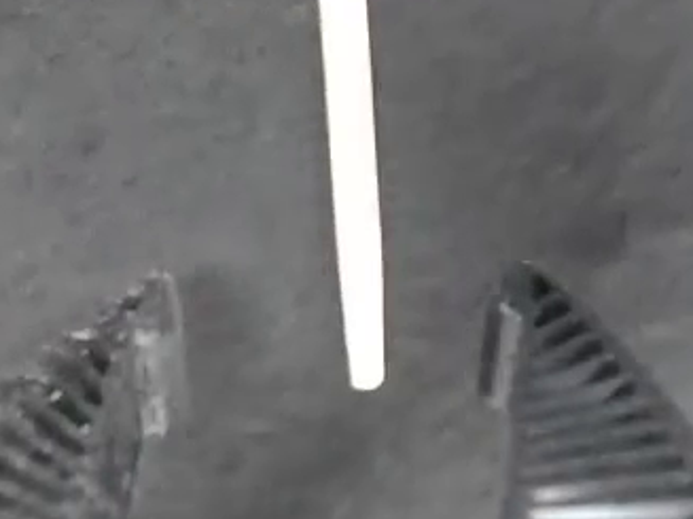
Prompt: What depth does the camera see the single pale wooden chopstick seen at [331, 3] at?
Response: approximately 12.2 centimetres

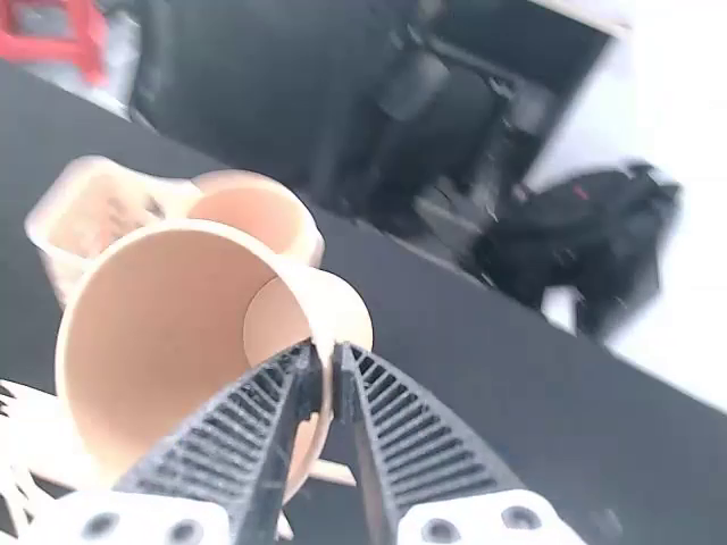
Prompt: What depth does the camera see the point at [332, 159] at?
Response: approximately 76.7 centimetres

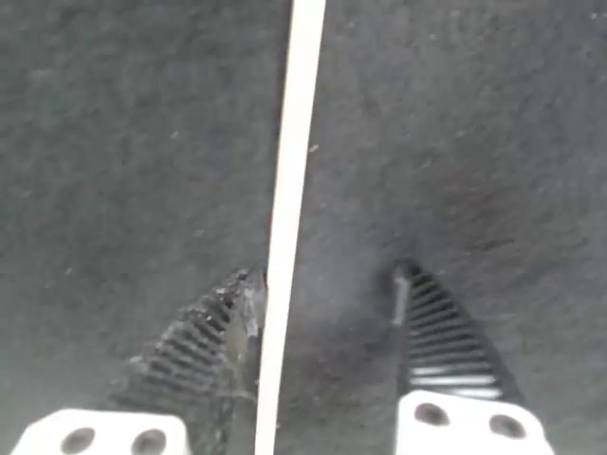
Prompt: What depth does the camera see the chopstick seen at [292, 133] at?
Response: approximately 10.1 centimetres

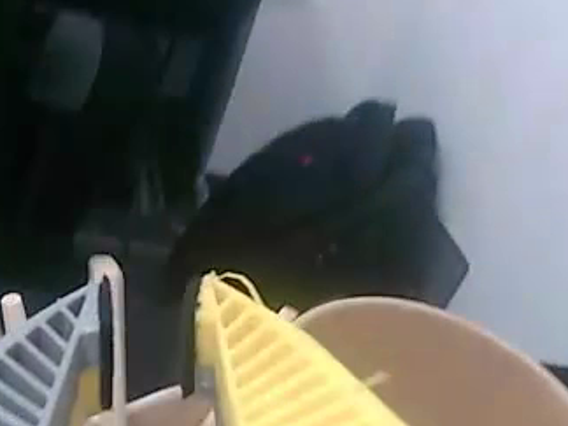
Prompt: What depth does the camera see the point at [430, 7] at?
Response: approximately 116.4 centimetres

